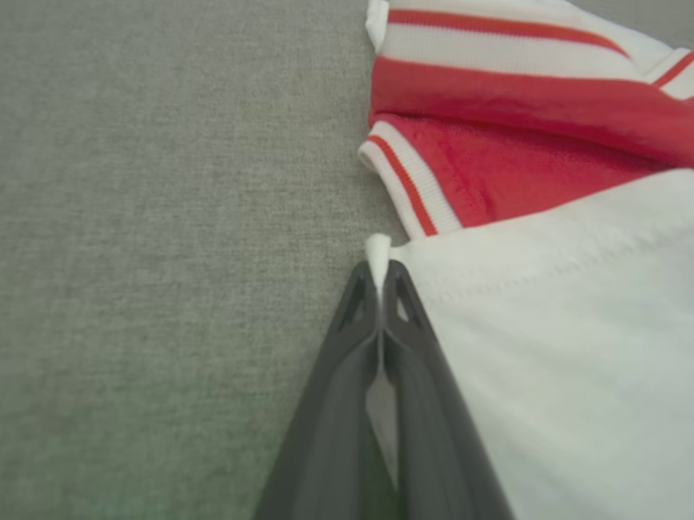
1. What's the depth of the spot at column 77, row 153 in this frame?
Depth: 12.2 cm.
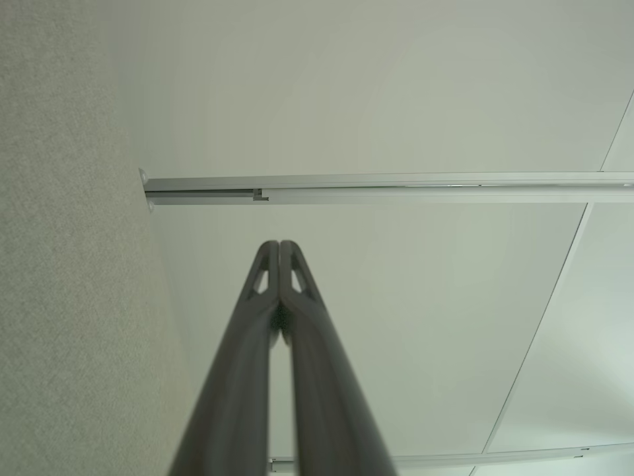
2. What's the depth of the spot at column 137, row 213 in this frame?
Depth: 33.7 cm.
